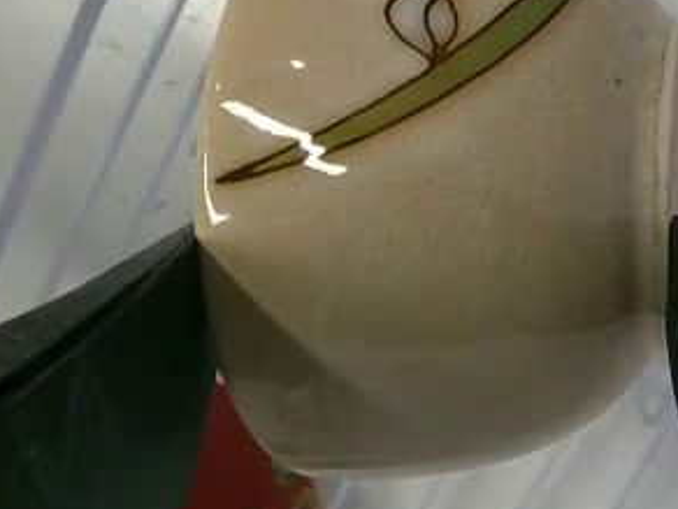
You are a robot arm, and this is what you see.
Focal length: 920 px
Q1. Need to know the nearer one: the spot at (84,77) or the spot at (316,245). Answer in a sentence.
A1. Pretty sure it's the spot at (316,245).

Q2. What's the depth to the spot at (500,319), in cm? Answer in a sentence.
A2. It's roughly 13.2 cm from the lens.

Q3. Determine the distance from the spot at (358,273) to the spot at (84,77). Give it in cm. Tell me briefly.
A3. Roughly 28.9 cm in a straight line.

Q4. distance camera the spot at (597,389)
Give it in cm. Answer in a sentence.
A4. It's roughly 14.3 cm from the lens.

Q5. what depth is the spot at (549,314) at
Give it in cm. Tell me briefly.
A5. 13.3 cm.

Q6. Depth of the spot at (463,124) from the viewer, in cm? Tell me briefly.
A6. Roughly 12.7 cm from the viewpoint.

